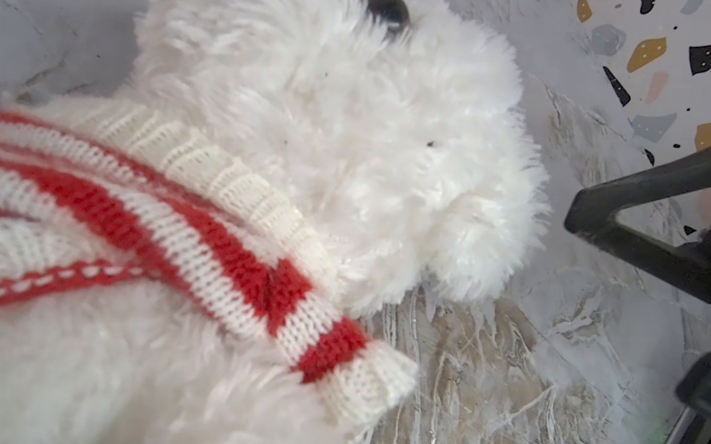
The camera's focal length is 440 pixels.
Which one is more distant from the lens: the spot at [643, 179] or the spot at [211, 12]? spot at [643, 179]
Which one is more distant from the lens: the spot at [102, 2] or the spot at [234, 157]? spot at [102, 2]
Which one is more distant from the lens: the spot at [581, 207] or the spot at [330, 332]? spot at [581, 207]
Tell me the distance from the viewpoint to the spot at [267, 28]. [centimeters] 11.4
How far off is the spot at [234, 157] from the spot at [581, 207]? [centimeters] 13.6
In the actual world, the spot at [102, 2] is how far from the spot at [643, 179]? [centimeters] 24.7
